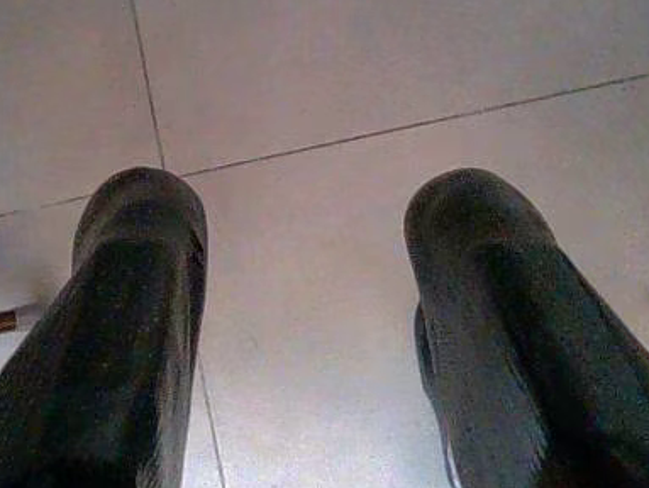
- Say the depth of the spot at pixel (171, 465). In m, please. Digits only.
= 0.074
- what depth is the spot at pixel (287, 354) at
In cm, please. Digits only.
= 65.6
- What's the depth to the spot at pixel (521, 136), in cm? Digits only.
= 63.4
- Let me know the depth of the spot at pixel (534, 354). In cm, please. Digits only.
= 6.7
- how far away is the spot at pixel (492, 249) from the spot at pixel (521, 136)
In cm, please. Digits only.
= 58.6
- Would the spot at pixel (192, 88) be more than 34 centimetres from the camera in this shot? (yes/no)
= yes
